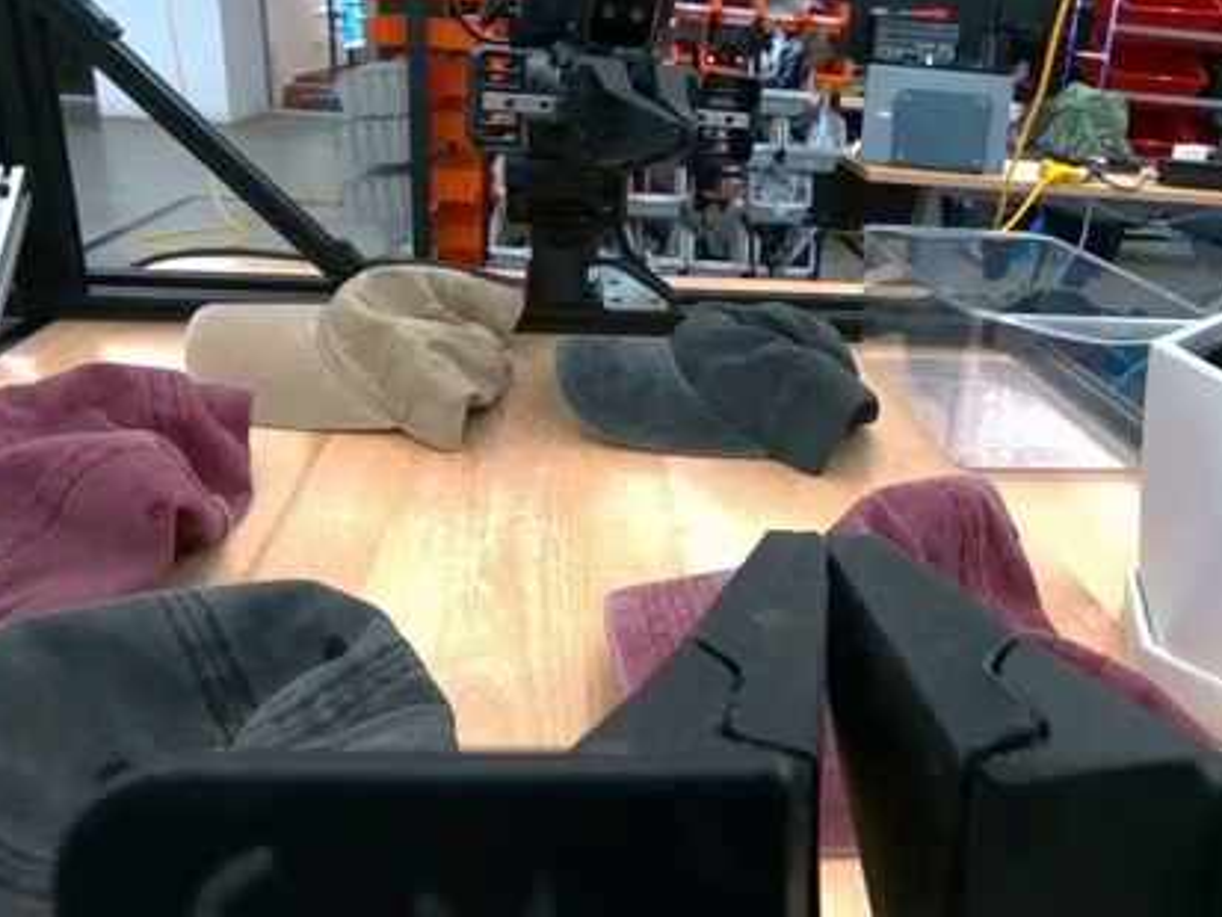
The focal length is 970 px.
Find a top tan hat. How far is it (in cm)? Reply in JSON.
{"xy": [389, 359], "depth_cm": 53.6}
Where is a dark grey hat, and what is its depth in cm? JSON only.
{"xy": [744, 388], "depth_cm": 55.3}
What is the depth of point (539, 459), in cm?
52.4
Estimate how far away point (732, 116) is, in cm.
59.6
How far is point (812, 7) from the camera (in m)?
2.231
